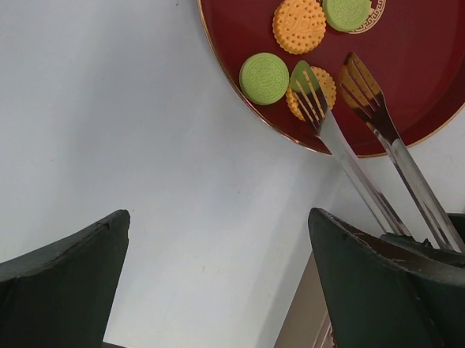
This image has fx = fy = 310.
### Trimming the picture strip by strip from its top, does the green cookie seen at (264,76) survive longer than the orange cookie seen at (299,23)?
Yes.

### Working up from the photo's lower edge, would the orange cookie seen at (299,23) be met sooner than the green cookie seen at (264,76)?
No.

